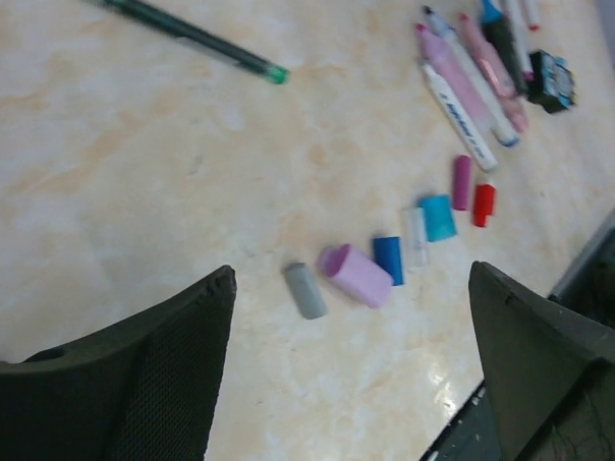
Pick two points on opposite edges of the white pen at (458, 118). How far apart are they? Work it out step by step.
Actual size: about 10.4 cm
Edges: (423, 62), (492, 170)
Apparent size = sqrt((492 - 423)^2 + (170 - 62)^2) = 128 px
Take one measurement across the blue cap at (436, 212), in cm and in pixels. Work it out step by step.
Actual size: about 3.1 cm
Edges: (433, 197), (442, 240)
Apparent size = sqrt((442 - 433)^2 + (240 - 197)^2) = 44 px
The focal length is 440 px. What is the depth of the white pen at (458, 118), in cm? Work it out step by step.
Depth = focal length * actual size / apparent size = 440 * 10.4 / 128 = 35.8 cm
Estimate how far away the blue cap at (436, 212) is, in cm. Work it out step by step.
Depth = focal length * actual size / apparent size = 440 * 3.1 / 44 = 31.0 cm
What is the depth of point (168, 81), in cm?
21.2
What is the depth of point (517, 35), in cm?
41.7
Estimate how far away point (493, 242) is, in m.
0.369
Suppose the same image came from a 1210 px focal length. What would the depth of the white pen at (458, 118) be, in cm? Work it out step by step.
Depth = focal length * actual size / apparent size = 1210 * 10.4 / 128 = 98.3 cm
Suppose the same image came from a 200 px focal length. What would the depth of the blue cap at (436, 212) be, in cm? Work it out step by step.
Depth = focal length * actual size / apparent size = 200 * 3.1 / 44 = 14.1 cm
